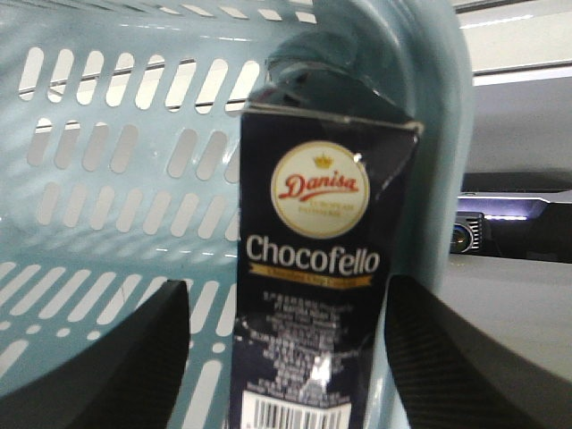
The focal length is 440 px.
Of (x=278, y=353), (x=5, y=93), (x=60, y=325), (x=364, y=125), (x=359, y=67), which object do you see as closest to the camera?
(x=364, y=125)

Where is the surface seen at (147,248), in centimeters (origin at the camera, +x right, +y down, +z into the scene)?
(-9.2, 3.1, 28.9)

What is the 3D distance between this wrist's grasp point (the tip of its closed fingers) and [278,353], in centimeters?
1.2

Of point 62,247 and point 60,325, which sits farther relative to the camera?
point 62,247

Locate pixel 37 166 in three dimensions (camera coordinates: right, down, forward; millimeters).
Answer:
(-159, -22, 281)

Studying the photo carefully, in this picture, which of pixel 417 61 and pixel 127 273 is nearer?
pixel 417 61

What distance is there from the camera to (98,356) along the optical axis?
8.0 centimetres

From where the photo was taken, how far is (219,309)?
0.254m

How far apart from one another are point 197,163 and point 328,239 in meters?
0.178

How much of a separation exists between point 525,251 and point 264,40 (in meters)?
0.689

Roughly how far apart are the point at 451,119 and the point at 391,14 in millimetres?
32

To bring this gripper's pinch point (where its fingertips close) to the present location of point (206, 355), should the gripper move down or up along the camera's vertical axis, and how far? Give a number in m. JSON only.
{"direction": "down", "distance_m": 0.048}

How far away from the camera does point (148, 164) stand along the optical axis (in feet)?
0.886

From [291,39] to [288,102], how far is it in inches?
5.05

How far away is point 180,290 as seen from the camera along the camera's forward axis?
0.109 meters

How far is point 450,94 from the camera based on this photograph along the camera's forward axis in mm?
111

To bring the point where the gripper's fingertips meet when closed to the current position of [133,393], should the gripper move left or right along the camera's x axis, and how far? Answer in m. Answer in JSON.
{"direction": "left", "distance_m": 0.028}

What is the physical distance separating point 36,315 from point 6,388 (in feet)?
0.158

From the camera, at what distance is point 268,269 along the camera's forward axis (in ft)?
0.370

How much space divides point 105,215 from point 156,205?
36mm

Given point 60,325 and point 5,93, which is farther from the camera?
point 5,93

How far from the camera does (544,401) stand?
0.209ft

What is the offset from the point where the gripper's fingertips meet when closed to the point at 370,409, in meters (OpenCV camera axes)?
(0.024, 0.031, 0.009)

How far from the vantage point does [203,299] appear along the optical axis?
261mm

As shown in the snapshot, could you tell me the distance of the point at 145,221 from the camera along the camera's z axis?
0.934 ft

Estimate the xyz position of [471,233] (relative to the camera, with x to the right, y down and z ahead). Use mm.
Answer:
(329, 59, 797)

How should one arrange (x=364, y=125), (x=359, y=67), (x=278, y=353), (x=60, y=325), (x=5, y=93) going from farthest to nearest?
(x=5, y=93), (x=60, y=325), (x=359, y=67), (x=278, y=353), (x=364, y=125)
